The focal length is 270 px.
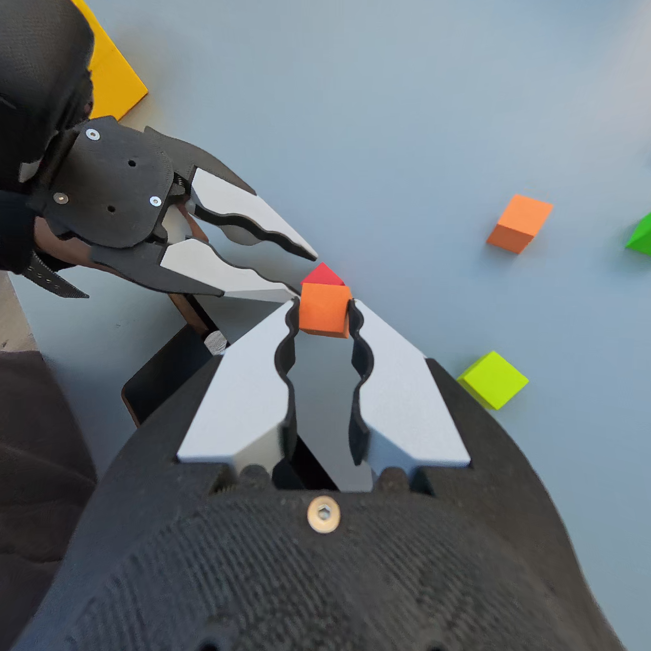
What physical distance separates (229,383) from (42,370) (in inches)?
13.54

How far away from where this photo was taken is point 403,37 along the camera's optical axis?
0.933 feet

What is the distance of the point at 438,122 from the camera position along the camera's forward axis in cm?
25.0

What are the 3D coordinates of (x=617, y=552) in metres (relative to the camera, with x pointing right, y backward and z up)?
(0.164, -0.153, -0.127)

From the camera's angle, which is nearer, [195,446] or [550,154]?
[195,446]

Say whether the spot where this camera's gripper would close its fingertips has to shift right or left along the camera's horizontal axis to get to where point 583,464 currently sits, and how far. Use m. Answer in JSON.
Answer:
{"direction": "right", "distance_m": 0.157}

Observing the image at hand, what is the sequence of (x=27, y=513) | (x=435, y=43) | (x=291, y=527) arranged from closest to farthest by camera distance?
(x=291, y=527), (x=27, y=513), (x=435, y=43)

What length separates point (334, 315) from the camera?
0.467 ft

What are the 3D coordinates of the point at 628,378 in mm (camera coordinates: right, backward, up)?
(189, -171, -33)

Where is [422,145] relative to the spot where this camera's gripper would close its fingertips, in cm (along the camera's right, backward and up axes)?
(8.8, -9.6, 14.9)

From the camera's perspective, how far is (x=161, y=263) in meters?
0.17

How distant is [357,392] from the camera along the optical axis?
0.263 feet

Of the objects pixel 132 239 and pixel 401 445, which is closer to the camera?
pixel 401 445

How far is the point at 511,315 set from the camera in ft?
0.65

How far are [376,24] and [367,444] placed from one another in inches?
16.81

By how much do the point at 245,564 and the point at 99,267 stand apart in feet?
0.71

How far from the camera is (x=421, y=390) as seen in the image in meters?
0.08

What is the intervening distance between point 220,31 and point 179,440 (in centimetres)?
52.9

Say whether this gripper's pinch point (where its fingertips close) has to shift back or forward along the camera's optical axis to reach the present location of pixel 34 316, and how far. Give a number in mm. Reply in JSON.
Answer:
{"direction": "forward", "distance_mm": 173}

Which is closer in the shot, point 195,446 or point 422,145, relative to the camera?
point 195,446

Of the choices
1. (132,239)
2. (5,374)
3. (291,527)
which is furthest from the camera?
(5,374)

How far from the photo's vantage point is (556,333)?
0.613ft

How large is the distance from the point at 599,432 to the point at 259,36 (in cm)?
52.7

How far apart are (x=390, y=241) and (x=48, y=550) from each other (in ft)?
1.10

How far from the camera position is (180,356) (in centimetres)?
25.9

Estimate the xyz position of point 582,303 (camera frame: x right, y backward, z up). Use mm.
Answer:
(176, -187, 15)

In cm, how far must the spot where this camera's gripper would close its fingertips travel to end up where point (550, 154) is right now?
22.6
